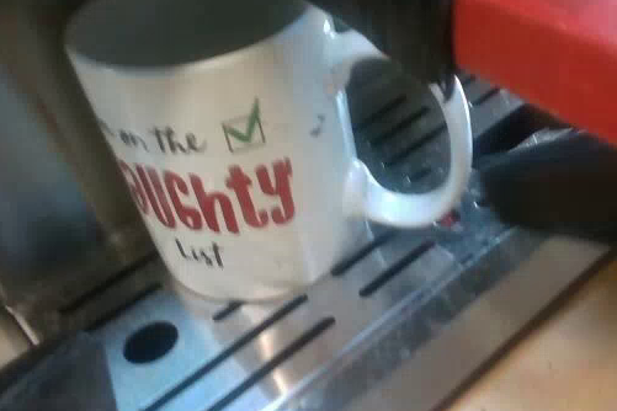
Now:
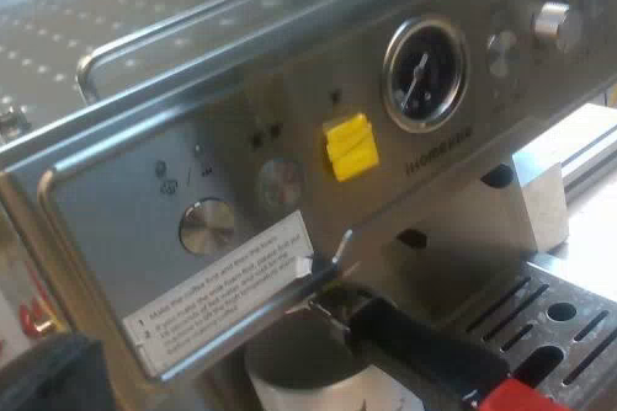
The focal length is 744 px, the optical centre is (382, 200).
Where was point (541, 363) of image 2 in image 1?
[527, 121]
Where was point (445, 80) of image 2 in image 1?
out of view
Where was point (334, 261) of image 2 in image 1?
out of view
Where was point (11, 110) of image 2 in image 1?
out of view
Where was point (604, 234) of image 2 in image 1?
hidden
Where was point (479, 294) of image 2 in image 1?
hidden
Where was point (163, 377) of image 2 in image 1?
out of view
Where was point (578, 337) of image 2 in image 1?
hidden
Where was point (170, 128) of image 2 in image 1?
out of view
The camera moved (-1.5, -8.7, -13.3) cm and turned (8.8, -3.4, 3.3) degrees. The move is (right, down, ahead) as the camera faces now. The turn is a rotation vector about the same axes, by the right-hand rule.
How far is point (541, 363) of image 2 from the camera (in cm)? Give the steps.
Match in image 1: (527, 121)
Lens distortion: small
Corrected for the turn = (527, 121) rotated by (-8.8, 3.4, -3.3) degrees = (571, 226)
Disparity in y = 226 - 363 = -137 px
Pixels from centre = 226 - 200 = 26 px
Depth = (focal length · move down - pixels from centre · move ahead) / disparity = (744 · (-8.7) - 26 · (-13.3)) / (-137) = (-6472.8 - (-345.8)) / (-137) = -6127 / (-137) = 44.7 cm
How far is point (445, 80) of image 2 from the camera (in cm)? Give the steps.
Match in image 1: out of view, so can't triangulate
Depth by eye ≈ 29.7 cm
